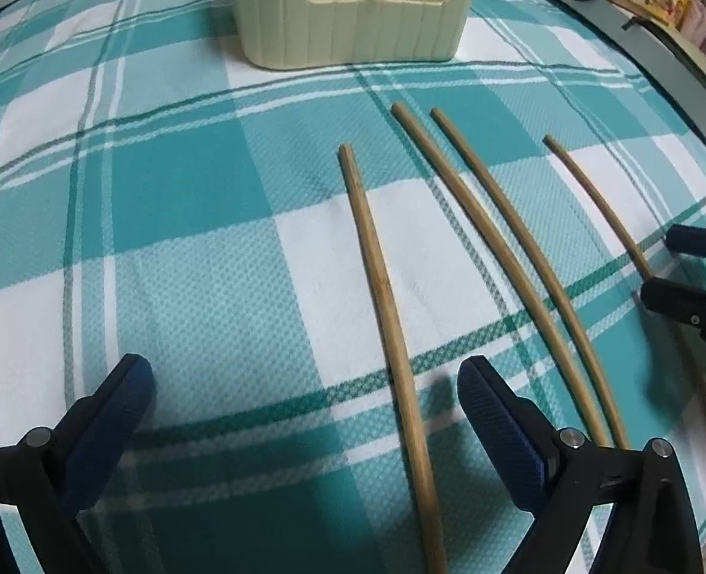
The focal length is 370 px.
> How far from the spot at pixel (292, 529) is the tablecloth near (199, 240)? In centimeters, please. Digits only.
11.4
> In terms of distance from the camera, by what margin does the spot at pixel (462, 81) exceed the tablecloth near (199, 240)? In centimeters, please. Digits only.
7.4
> Looking at this photo, what's the depth of the spot at pixel (607, 161)? In centimeters, please. Digits only.
20.5
> Is the spot at pixel (292, 529) or the spot at pixel (136, 36) the nearer one?
spot at pixel (292, 529)
> Give the depth of the spot at pixel (415, 352) relative to the camera. In centimeters, please. Digits only.
13.2
